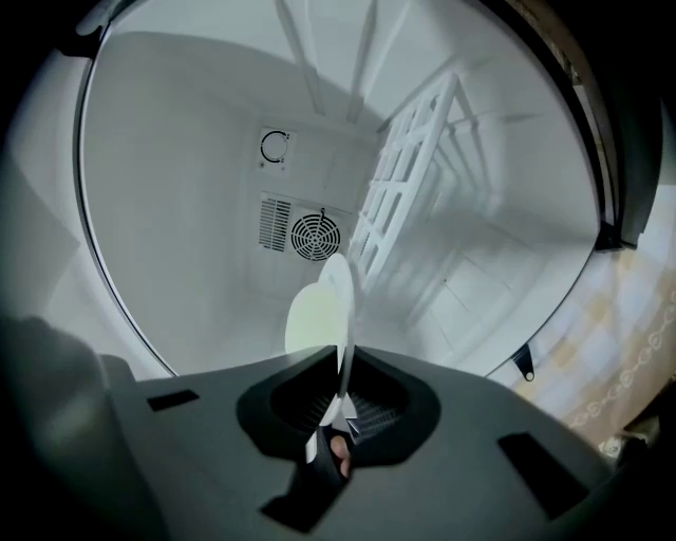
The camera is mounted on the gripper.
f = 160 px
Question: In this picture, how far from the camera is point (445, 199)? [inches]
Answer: About 8.7 inches.

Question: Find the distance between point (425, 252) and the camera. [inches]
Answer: Around 10.7 inches.

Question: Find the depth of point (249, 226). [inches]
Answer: Around 9.6 inches.

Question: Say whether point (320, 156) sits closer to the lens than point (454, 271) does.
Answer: yes

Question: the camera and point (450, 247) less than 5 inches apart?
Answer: no

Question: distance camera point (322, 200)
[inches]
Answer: About 8.9 inches from the camera.

